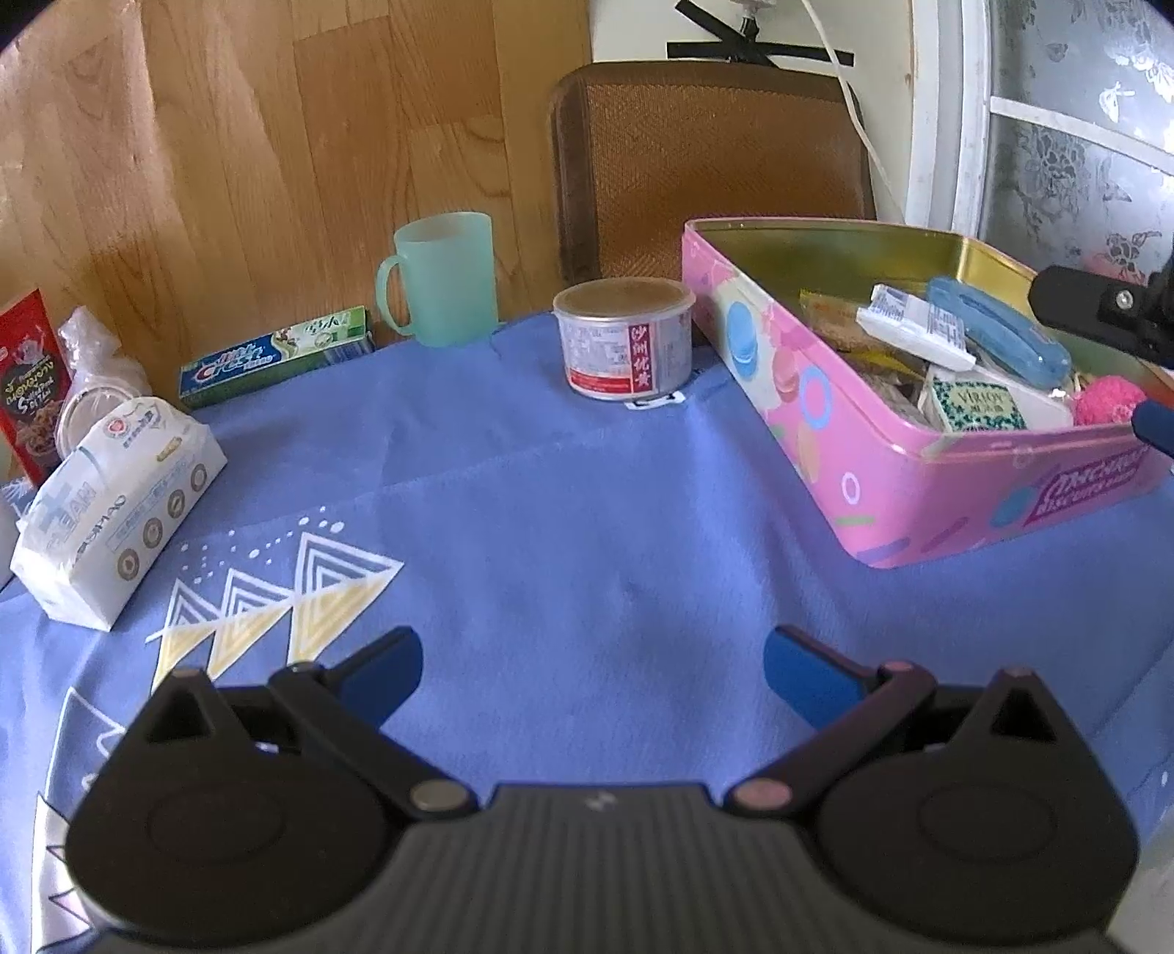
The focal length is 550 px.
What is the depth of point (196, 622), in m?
0.203
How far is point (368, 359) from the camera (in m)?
0.418
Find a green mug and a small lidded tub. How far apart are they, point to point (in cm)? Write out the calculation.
Green mug: at (441, 279), depth: about 38.7 cm
Small lidded tub: at (624, 342), depth: about 29.4 cm
Gap in the image plane: about 16.1 cm
Depth gap = 38.7 - 29.4 = 9.3 cm
Total distance = sqrt(gap in the image plane^2 + depth gap^2) = sqrt(16.1^2 + 9.3^2) = 18.6 cm
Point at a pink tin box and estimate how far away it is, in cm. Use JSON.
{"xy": [874, 470], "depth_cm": 18.7}
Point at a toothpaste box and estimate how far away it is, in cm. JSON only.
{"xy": [276, 357], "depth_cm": 40.4}
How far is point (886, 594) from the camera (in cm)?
19.8
